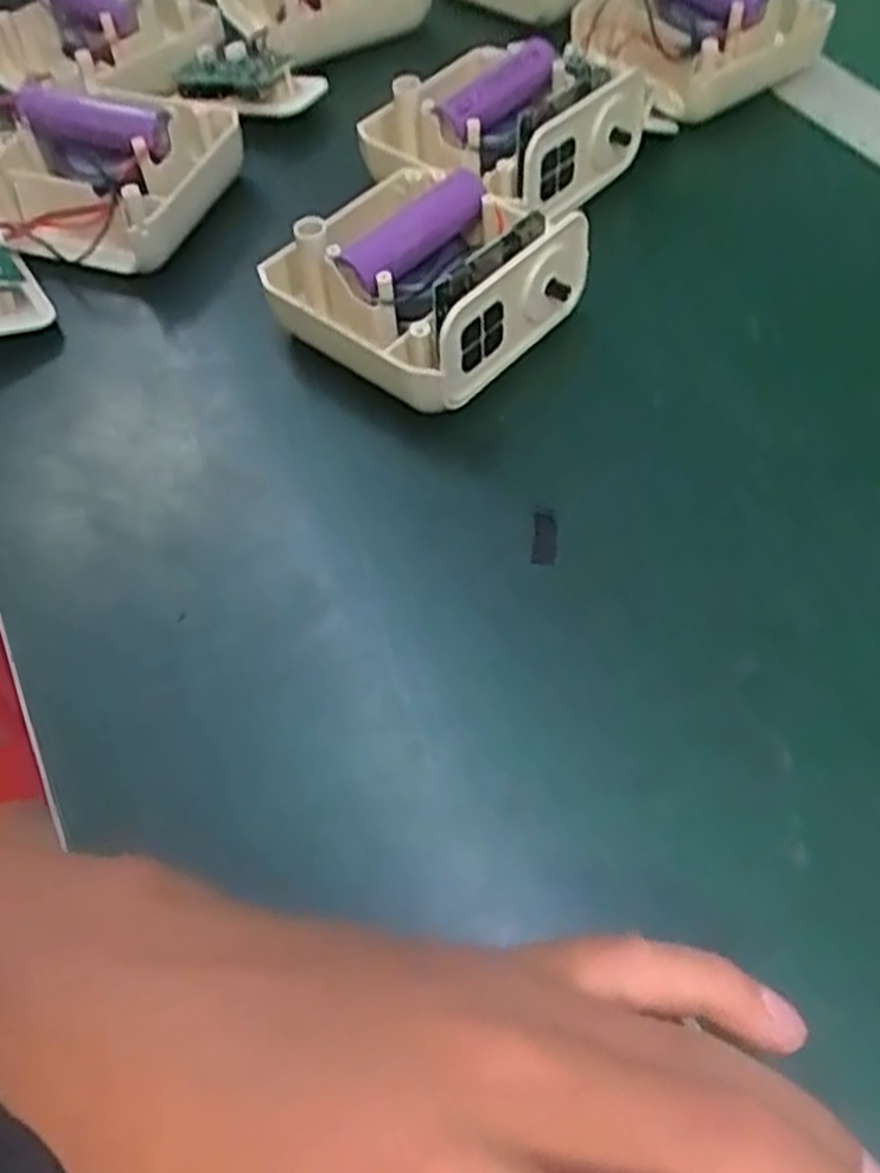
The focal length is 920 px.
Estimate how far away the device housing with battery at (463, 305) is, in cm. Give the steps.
Endpoints: (256, 272), (588, 272)
Actual size ~ 12.4 cm
Apparent size = 588 - 256 = 332 px
Distance = focal length * actual size / apparent size = 920 * 12.4 / 332 = 34.4 cm
